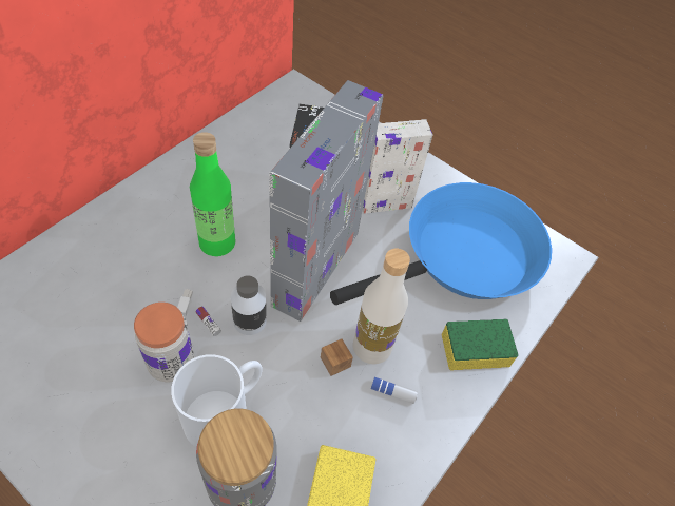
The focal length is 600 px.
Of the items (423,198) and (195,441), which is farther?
(423,198)

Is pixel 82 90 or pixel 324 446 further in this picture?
pixel 82 90

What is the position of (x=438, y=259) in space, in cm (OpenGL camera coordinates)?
(17.0, -1.2, -101.3)

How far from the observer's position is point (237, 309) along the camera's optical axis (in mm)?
850

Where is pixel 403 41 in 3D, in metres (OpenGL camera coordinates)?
(0.293, 0.940, -2.669)

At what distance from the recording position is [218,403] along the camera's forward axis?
0.83m

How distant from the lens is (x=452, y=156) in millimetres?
2269

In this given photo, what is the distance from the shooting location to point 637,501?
157.2 cm

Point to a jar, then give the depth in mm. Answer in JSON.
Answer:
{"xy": [237, 459], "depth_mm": 652}

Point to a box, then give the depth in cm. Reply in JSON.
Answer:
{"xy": [397, 164], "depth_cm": 97.6}

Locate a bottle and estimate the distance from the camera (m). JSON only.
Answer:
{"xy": [211, 199], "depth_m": 0.871}

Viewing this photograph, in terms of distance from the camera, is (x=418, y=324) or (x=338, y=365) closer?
(x=338, y=365)

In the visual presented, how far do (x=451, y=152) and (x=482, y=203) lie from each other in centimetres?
125.0

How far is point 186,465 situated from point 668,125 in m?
2.44

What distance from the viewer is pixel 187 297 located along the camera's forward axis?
917 mm

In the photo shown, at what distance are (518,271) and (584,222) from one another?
1261 millimetres

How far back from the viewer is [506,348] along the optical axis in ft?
2.90

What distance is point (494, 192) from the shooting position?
3.501 feet

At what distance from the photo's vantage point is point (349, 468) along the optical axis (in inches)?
30.48

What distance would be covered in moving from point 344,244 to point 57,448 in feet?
1.64
